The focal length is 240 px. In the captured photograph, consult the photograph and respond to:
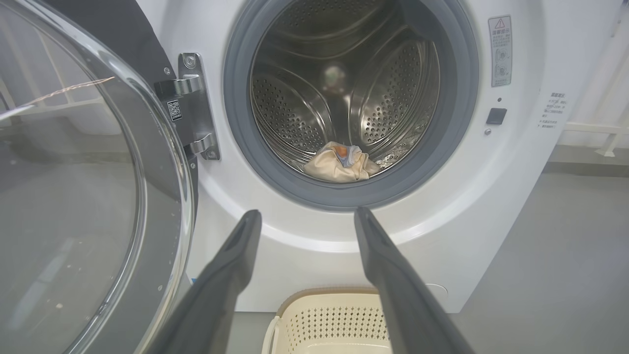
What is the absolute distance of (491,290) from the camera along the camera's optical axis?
22.31 inches

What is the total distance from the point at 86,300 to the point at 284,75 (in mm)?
514

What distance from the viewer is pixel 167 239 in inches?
8.16

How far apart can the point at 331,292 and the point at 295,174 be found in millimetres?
227

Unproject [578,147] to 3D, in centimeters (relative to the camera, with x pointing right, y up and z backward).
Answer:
(141.2, 12.7, -118.6)

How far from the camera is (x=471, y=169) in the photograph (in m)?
0.347

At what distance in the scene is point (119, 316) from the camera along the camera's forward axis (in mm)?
193

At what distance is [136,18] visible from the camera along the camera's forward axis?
19.6 centimetres

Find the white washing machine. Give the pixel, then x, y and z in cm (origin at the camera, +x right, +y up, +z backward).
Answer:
(491,196), at (26.9, -3.9, -35.1)

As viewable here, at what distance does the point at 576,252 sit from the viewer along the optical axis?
66.4 cm

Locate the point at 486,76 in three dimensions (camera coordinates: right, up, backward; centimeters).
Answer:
(21.5, 11.7, -28.6)

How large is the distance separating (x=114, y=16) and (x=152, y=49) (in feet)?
0.135

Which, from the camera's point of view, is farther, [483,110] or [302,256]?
[302,256]

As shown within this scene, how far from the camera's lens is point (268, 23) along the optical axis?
25.7 centimetres

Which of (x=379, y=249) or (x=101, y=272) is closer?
(x=379, y=249)

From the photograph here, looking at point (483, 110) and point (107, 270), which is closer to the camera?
point (107, 270)

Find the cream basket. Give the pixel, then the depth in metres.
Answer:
(334,319), 0.455 metres

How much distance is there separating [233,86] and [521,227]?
96.6 centimetres

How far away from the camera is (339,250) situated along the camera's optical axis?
1.351 feet

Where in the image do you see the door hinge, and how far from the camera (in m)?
(194, 105), 0.283 m
